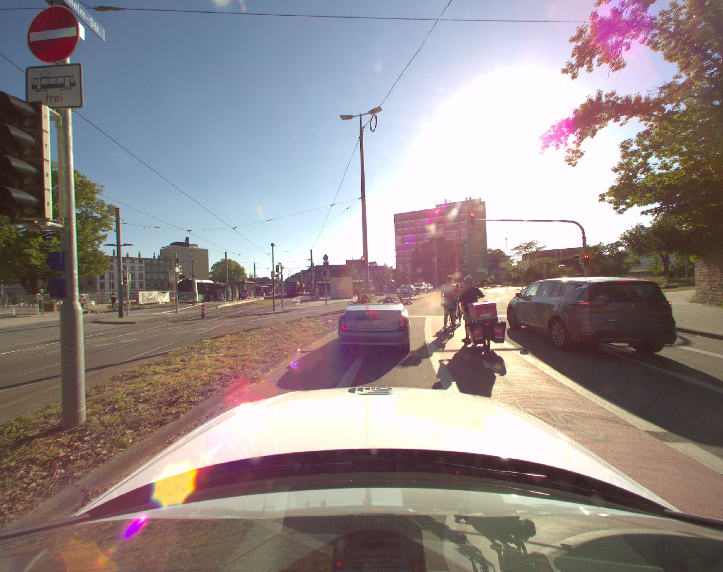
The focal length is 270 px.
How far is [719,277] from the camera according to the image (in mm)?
12499

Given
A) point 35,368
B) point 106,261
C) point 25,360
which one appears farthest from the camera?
point 106,261

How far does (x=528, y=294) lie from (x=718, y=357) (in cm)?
376

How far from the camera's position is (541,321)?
22.8 ft

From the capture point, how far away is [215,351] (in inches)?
243

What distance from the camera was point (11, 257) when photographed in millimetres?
32941

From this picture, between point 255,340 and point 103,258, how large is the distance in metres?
50.2

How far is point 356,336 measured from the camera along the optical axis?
5.85 metres

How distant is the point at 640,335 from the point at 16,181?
29.7ft

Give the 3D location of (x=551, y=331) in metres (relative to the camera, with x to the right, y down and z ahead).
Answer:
(4.42, 1.10, 6.46)

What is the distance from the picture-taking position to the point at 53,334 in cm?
1180

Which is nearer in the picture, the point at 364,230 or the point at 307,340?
the point at 307,340

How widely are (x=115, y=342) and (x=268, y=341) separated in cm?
615

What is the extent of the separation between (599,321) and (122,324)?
2022cm

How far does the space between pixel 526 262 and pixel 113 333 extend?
187 ft

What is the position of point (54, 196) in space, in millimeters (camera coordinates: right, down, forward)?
(-2960, -823, 2566)

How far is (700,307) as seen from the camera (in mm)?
12459

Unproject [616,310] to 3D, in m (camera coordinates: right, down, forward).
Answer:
(4.92, 0.50, 5.33)

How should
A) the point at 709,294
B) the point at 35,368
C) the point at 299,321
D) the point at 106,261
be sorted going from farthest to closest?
the point at 106,261 → the point at 709,294 → the point at 299,321 → the point at 35,368

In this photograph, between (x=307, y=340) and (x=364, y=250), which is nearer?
(x=307, y=340)

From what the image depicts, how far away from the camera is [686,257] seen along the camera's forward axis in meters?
14.4

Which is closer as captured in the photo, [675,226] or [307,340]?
[307,340]

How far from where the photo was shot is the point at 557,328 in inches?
247
